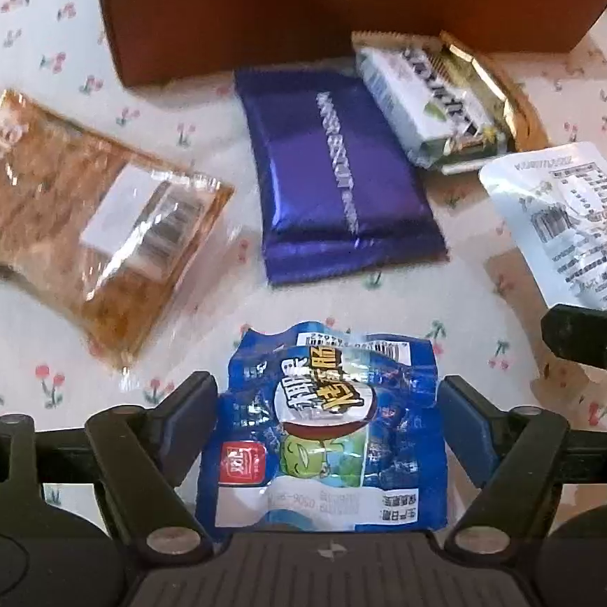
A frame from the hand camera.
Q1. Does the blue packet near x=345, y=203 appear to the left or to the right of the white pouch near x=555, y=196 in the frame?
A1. Left

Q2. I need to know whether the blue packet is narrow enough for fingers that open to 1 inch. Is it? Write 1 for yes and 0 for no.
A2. 0

